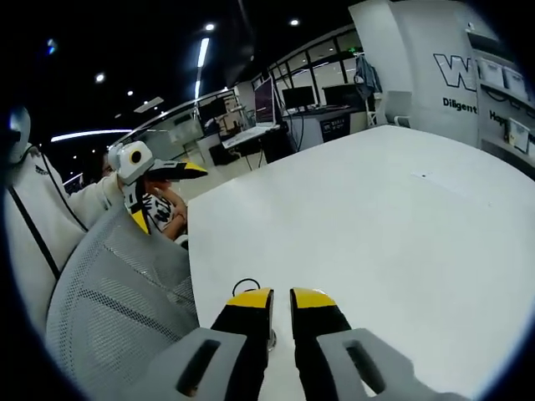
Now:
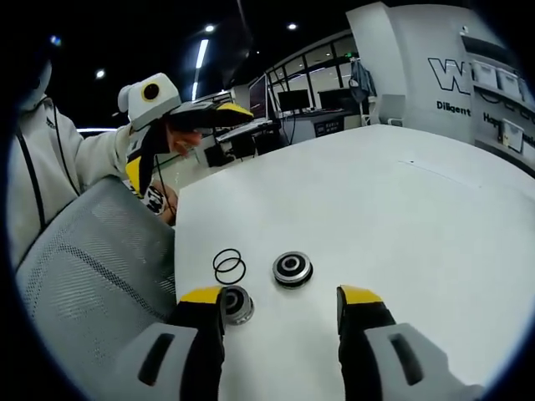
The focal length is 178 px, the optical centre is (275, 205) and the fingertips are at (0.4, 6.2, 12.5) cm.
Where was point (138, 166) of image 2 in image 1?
[142, 216]
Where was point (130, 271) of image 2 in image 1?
[152, 303]
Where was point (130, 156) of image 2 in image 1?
[132, 208]
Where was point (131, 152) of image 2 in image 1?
[131, 204]
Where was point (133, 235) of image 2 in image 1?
[148, 264]
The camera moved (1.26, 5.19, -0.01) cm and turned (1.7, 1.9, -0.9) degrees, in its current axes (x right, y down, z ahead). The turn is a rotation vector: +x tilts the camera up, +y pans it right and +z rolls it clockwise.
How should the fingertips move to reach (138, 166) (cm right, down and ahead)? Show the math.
Same point in image 1: (142, 216)
Lens distortion: too large to triangulate
Estimated depth ≈ 13.4 cm
Right of the camera ≈ -13.6 cm
Down from the camera ≈ -3.8 cm
Offset = (right, down, depth) - fingertips = (-13.6, -3.8, 13.4) - (0.4, 6.2, 12.5) = (-14.0, -10.0, 0.9) cm
Would closing now pinch that exact spot? no
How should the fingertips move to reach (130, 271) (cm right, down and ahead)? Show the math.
Same point in image 1: (152, 303)
Lens distortion: too large to triangulate
Estimated depth ≈ 17.2 cm
Right of the camera ≈ -20.1 cm
Down from the camera ≈ 9.1 cm
Offset = (right, down, depth) - fingertips = (-20.1, 9.1, 17.2) - (0.4, 6.2, 12.5) = (-20.5, 2.9, 4.7) cm
Would closing now pinch that exact spot? no
